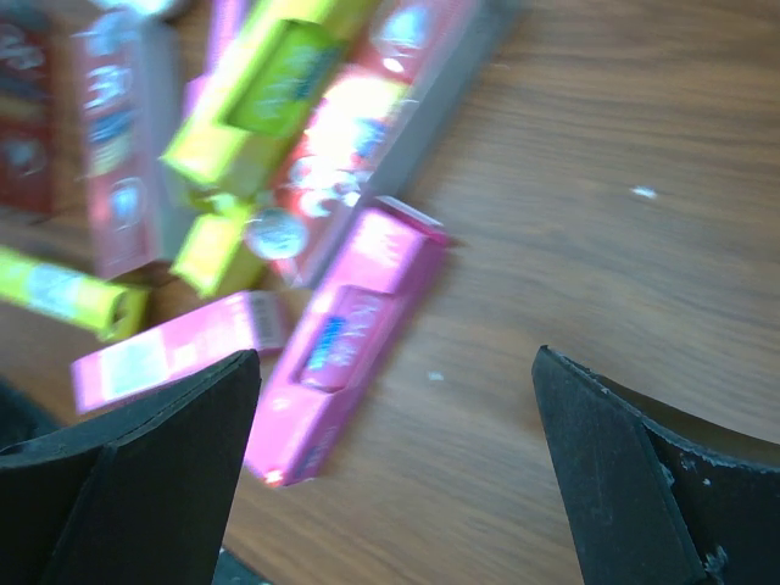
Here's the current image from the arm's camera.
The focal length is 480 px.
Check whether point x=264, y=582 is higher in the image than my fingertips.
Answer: No.
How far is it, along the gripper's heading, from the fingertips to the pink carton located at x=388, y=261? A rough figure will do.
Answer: Still 90 mm.
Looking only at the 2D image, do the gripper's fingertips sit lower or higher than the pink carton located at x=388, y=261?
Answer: The gripper's fingertips are lower in the 2D image.
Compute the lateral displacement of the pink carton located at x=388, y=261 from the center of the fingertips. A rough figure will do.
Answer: 5 mm to the left to line up with the pink carton located at x=388, y=261.
